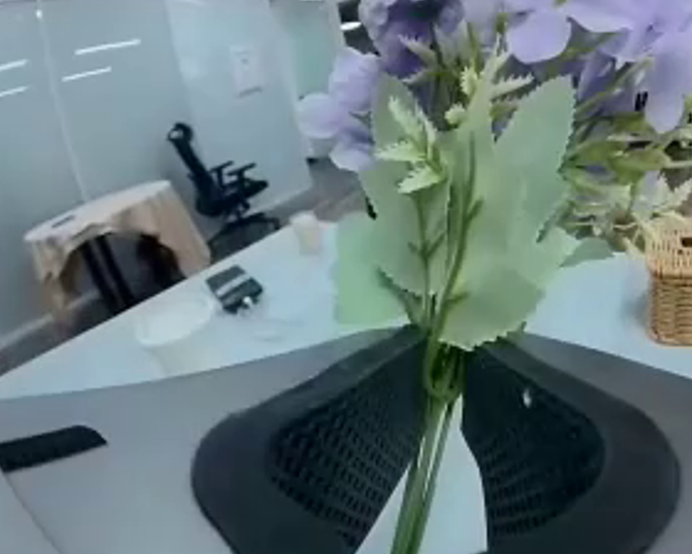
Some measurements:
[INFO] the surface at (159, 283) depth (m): 2.99
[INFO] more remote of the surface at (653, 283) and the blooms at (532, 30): surface at (653, 283)
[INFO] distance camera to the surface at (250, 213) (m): 3.58
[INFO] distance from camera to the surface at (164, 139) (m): 3.14
